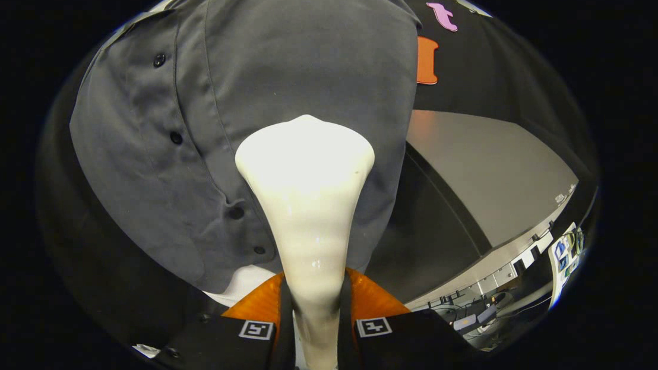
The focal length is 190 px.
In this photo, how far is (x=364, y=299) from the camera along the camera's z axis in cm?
9.1

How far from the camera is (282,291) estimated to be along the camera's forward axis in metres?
0.100

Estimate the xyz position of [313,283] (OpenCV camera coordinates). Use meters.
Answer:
(-0.009, 0.070, 0.103)

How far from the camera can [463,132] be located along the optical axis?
0.899 feet

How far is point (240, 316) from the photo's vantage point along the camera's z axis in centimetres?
6.6

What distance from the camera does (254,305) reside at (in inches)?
3.13

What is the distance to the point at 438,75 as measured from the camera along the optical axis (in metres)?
0.753

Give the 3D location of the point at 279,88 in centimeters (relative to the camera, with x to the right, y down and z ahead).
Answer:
(-3.7, -8.7, 12.7)

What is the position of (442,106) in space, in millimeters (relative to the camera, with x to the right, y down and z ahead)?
(675, -533, 885)

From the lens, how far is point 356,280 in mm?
117

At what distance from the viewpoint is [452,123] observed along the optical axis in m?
0.312

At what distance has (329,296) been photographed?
0.102 metres
